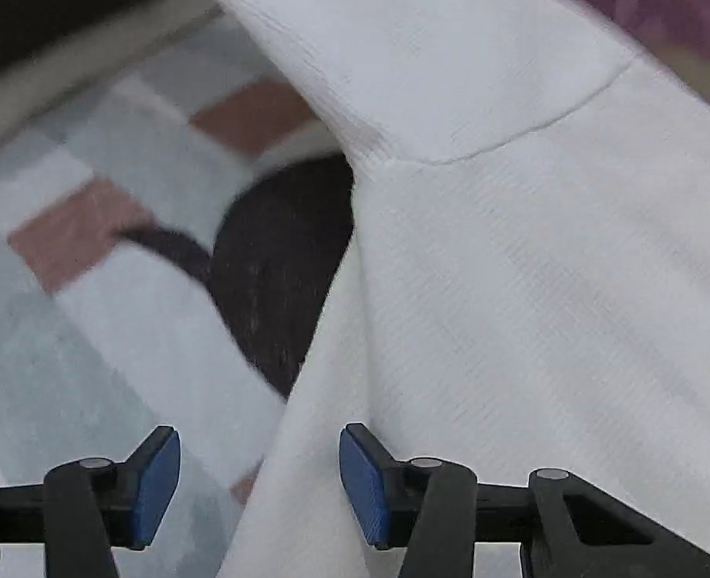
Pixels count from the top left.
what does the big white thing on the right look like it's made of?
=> soft, finely ribbed fabric
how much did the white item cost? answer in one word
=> unknown
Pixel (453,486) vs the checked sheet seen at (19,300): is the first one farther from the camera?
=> No
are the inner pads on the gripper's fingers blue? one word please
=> yes
